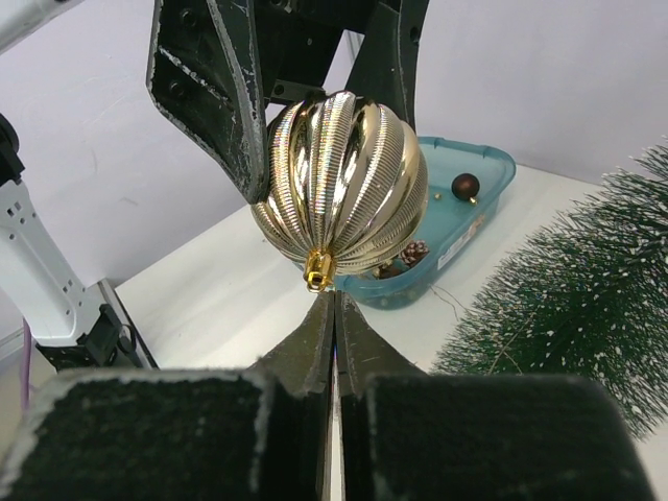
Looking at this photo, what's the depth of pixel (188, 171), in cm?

84.6 centimeters

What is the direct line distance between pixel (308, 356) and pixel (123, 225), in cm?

84.6 centimeters

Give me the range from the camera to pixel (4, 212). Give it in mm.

379 millimeters

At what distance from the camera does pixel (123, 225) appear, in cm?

81.3 centimeters

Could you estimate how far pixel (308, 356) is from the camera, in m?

0.086 meters

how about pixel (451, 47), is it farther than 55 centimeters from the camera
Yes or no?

yes

